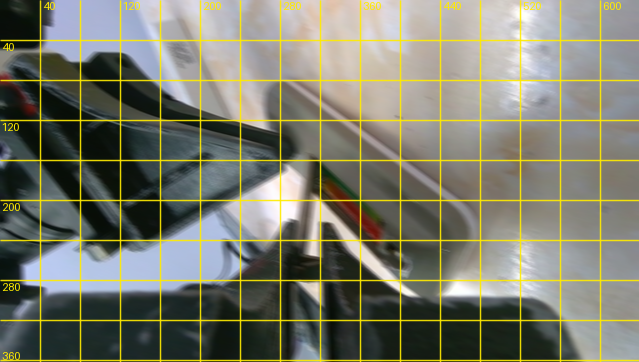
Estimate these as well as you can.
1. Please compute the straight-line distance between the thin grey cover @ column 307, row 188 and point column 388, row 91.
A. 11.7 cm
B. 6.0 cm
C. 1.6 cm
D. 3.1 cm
B
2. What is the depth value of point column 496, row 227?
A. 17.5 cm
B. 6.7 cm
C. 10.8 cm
C
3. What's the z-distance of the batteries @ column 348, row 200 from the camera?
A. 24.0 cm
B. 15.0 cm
B
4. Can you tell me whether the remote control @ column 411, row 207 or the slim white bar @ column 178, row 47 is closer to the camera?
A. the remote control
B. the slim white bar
A
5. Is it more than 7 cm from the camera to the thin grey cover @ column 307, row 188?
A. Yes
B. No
A
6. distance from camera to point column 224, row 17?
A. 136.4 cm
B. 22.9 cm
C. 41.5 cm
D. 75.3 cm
B
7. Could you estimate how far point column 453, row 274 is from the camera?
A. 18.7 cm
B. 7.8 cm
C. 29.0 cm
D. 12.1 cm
D
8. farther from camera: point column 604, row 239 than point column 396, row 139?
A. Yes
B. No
B
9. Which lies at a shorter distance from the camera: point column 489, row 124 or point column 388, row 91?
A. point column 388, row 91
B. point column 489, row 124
B
